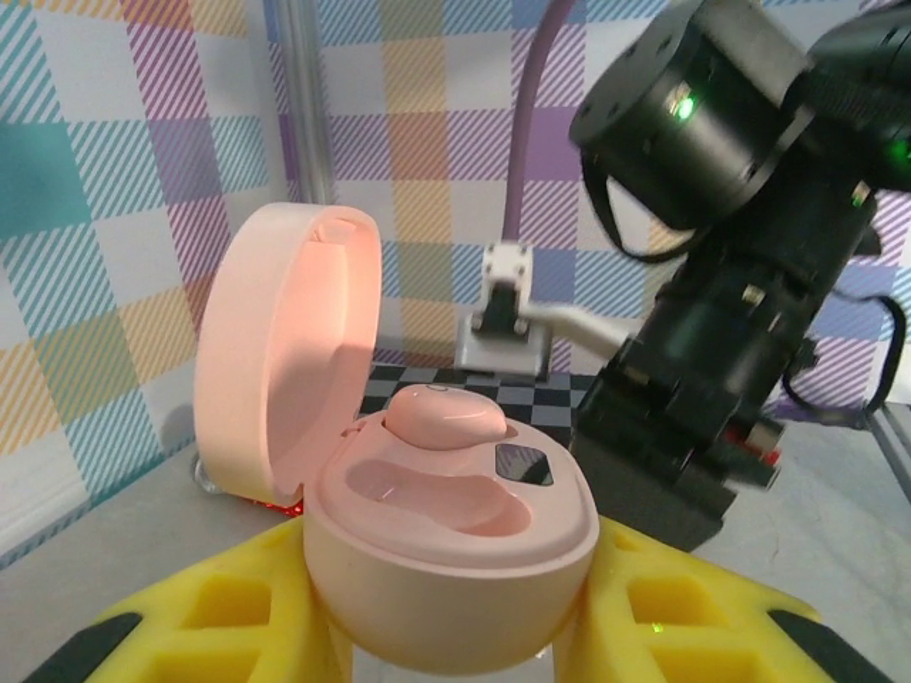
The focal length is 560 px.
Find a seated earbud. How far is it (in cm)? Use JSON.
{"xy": [432, 416], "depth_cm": 8.6}
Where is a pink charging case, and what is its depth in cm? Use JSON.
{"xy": [406, 565], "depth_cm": 5.9}
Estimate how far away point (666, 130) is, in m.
0.189
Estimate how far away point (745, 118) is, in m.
0.191
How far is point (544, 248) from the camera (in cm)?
75.1
